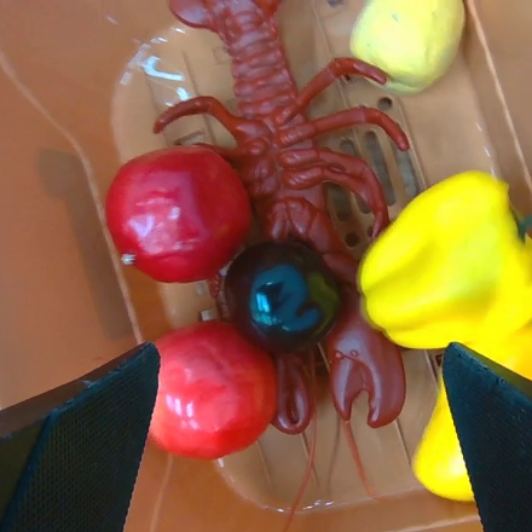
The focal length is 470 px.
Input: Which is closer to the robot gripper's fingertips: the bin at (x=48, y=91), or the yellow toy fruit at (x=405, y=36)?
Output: yellow toy fruit
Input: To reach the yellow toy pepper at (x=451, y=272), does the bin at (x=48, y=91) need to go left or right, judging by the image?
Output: right
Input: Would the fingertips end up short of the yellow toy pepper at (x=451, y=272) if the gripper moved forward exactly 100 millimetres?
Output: no
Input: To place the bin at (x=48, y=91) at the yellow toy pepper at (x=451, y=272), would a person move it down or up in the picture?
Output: down
